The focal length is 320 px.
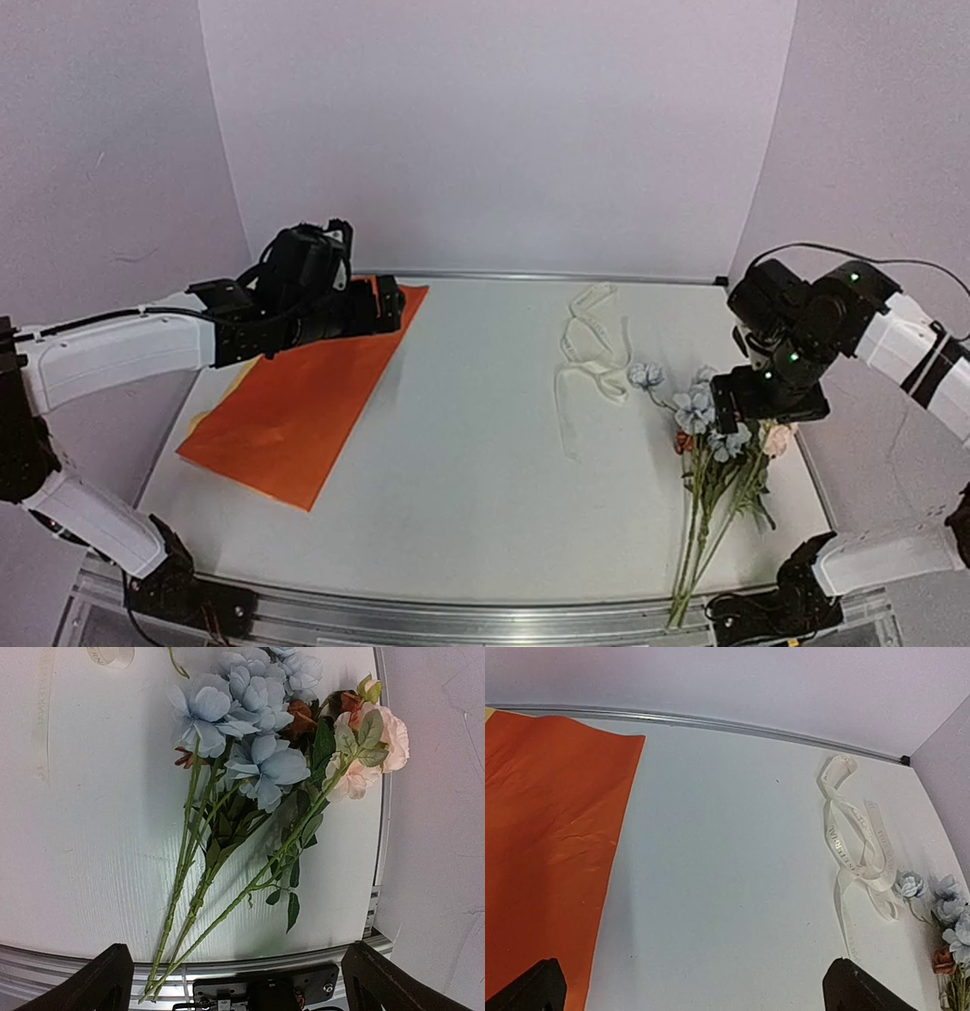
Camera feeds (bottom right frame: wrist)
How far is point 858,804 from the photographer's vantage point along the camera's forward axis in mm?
552

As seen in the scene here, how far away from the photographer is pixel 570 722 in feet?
1.330

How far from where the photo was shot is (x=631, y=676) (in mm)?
435

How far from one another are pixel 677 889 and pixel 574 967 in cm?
14.2

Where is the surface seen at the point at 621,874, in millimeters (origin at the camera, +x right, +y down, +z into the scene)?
(-116, 51, 332)

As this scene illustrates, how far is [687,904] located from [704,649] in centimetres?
36.0

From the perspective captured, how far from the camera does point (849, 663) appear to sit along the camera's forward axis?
480 millimetres

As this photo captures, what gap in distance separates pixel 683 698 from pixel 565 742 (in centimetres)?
20.9

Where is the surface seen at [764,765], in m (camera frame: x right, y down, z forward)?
(0.061, -0.103, 0.509)

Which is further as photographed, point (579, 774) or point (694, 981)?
point (579, 774)

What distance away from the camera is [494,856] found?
0.278 metres

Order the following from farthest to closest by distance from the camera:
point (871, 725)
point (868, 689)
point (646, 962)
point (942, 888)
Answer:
1. point (871, 725)
2. point (868, 689)
3. point (942, 888)
4. point (646, 962)

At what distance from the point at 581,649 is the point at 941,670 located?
2.248ft

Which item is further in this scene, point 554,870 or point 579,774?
point 579,774

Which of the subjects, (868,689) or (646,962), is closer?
(646,962)

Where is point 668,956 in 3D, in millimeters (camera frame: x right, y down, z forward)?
(-59, 132, 306)

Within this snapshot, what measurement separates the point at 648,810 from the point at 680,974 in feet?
0.661

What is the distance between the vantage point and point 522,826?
30.8cm

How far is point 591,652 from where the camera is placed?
380 mm

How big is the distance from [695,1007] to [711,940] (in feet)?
0.250

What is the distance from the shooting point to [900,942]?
0.427 meters

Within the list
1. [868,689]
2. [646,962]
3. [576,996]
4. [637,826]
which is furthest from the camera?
[868,689]

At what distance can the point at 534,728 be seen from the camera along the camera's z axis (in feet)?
1.248
